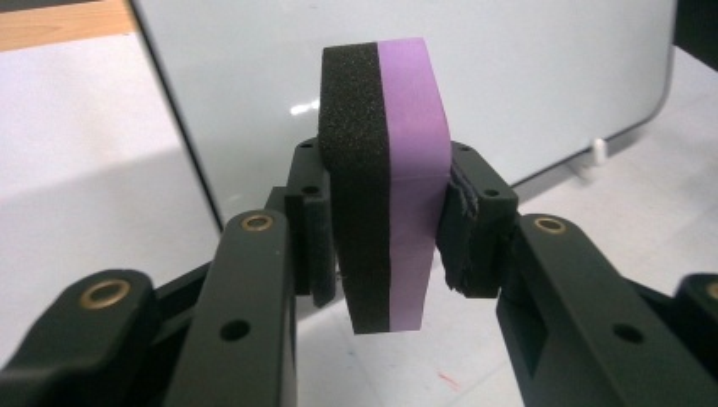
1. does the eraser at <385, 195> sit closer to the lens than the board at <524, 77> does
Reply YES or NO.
YES.
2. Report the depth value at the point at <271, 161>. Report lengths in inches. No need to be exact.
Close to 7in.
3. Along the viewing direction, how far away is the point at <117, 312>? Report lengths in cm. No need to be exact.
Its depth is about 6cm.
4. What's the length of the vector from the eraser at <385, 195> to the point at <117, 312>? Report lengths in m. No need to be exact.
Close to 0.06m.
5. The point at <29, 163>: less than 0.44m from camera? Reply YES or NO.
YES.
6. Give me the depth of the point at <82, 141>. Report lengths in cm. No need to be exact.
Estimated at 26cm.
